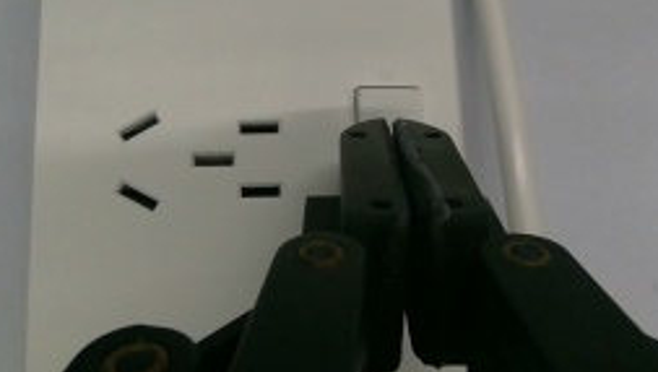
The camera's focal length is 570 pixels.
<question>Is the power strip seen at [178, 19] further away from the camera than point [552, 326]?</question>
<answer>Yes.</answer>
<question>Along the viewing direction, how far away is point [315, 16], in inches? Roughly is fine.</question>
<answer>~5 inches.</answer>
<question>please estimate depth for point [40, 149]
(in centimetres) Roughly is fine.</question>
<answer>~11 centimetres.</answer>
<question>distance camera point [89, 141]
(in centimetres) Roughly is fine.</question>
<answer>~11 centimetres.</answer>
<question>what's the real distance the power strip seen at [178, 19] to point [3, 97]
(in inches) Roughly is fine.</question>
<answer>~2 inches.</answer>
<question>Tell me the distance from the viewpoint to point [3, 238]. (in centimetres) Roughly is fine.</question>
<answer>~13 centimetres.</answer>
